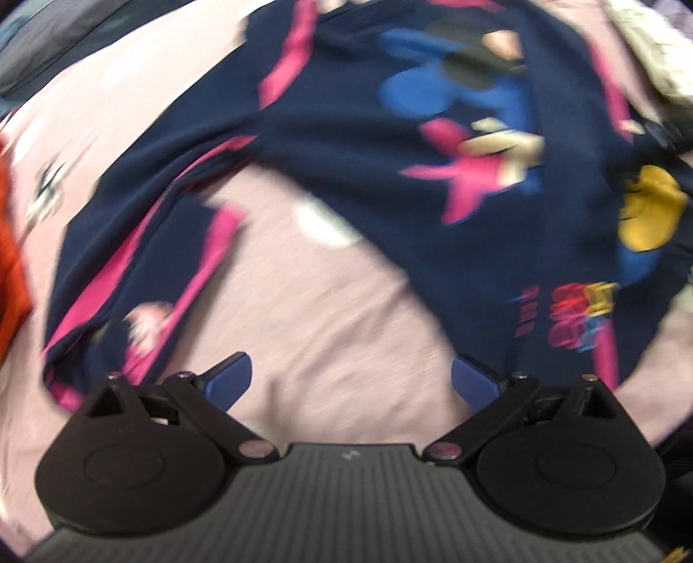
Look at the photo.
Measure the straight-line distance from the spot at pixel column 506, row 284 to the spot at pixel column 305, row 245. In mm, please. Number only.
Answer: 128
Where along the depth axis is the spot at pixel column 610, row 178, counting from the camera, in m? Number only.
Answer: 0.190
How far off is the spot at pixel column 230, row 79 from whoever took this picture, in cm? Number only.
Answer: 24.0
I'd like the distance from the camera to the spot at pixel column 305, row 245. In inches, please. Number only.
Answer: 7.9
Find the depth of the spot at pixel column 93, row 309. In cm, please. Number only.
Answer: 17.6
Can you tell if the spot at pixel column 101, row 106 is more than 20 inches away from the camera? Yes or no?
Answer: no
